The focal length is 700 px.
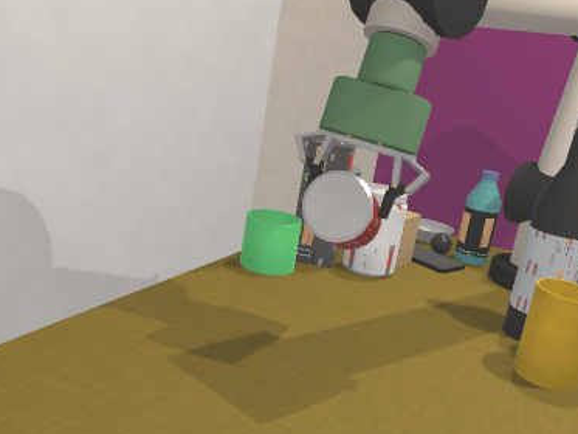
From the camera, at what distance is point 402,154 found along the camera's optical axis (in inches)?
29.68

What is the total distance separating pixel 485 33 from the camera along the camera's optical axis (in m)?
1.483

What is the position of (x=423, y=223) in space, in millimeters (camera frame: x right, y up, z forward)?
(270, -15, 1404)

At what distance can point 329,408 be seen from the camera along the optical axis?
2.201ft

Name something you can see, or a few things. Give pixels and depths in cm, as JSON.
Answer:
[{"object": "mug", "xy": [560, 334], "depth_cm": 77.2}, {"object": "can", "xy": [341, 210], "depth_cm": 71.0}, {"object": "bottle", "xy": [558, 225], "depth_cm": 87.4}]

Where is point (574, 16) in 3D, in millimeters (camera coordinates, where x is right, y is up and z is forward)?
(382, 268, 945)

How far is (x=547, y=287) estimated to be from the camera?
834mm

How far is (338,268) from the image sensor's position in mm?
1099

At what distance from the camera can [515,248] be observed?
45.62 inches

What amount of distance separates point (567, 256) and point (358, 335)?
0.286 metres

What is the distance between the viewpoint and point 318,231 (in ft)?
2.338

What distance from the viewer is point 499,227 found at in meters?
1.528
